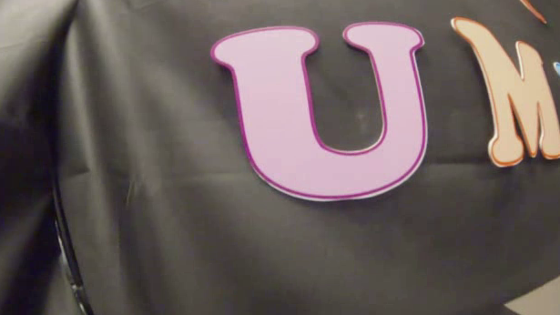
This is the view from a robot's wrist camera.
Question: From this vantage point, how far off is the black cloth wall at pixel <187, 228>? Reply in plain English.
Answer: From where the picture was taken, the black cloth wall at pixel <187, 228> is about 15.1 in away.

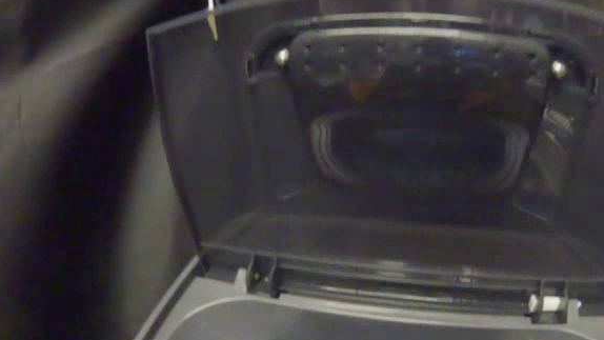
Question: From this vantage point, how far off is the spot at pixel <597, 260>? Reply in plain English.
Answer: From where the picture was taken, the spot at pixel <597, 260> is about 7.4 in away.

